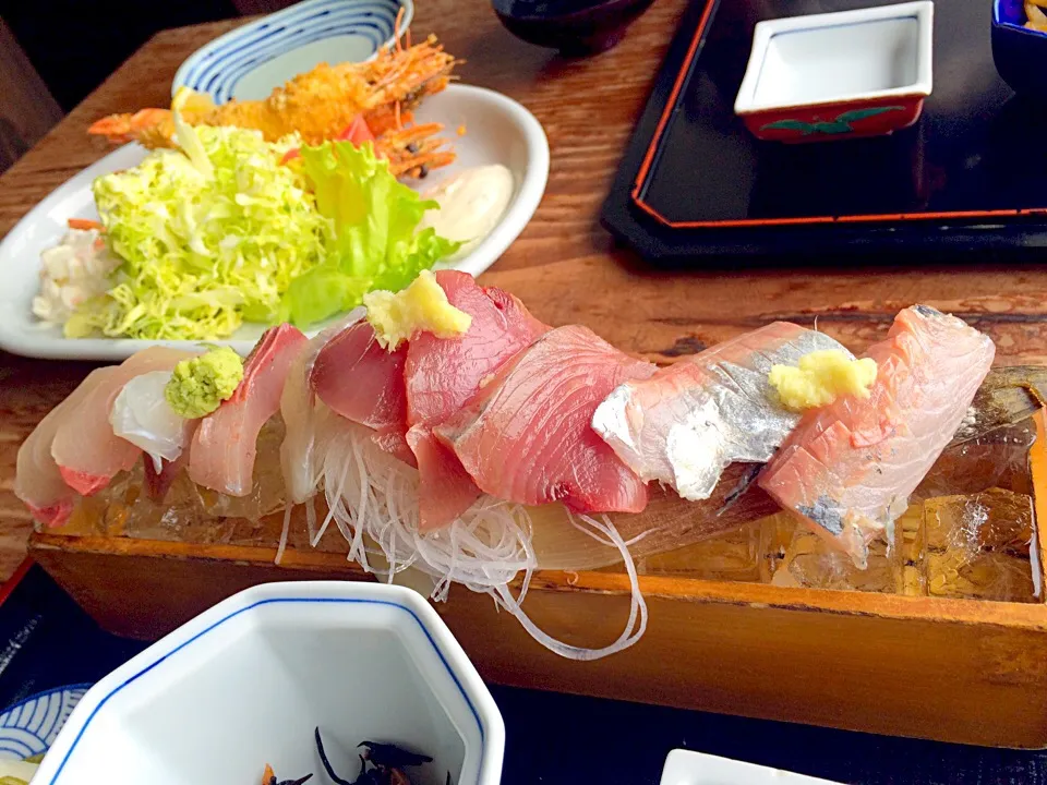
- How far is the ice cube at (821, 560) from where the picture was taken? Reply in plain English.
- Around 30.1 centimeters.
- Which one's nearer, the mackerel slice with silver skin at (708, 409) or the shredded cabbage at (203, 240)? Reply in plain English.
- The mackerel slice with silver skin is closest.
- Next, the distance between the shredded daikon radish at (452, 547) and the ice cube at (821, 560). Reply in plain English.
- Roughly 9.5 centimeters in a straight line.
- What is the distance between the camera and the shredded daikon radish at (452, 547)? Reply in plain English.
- About 30.8 centimeters.
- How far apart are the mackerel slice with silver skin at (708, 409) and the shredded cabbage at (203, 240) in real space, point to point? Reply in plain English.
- About 25.7 centimeters, straight-line.
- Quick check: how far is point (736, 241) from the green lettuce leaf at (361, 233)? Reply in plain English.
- Close to 14.7 centimeters.
